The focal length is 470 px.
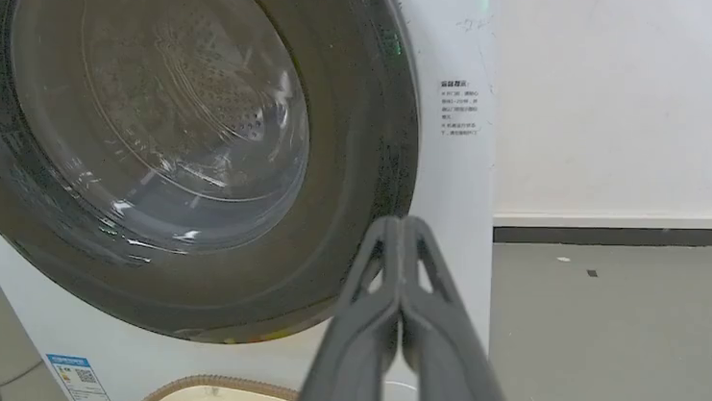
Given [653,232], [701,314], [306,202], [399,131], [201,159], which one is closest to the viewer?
[399,131]

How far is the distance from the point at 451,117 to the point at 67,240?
420 mm

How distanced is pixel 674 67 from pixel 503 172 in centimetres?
34.6

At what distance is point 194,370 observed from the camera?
61.2 cm

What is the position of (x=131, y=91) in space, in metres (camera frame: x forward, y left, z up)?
(0.499, 0.230, 0.112)

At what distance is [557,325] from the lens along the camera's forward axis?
0.785 metres

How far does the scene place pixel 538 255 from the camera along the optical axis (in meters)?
0.965

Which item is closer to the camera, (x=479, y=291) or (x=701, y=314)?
(x=479, y=291)

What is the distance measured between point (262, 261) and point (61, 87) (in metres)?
0.274

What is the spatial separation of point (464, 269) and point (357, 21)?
0.250 m

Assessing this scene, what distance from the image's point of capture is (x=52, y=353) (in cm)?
66.6

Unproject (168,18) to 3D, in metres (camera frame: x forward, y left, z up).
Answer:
(0.441, 0.170, 0.166)

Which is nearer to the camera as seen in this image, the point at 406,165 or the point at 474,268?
the point at 406,165

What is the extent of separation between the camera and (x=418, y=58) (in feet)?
1.200

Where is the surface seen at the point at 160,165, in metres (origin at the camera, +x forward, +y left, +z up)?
(0.532, 0.213, 0.038)

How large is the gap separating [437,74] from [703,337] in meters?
0.691

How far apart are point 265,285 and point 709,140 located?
833 millimetres

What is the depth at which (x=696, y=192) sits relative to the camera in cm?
85.4

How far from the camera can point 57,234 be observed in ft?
1.686

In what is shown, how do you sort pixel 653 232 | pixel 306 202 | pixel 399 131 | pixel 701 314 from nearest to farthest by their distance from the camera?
pixel 399 131
pixel 306 202
pixel 701 314
pixel 653 232

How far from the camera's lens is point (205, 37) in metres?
0.442

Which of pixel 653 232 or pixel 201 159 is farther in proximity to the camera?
pixel 653 232

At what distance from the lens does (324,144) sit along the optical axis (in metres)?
0.393
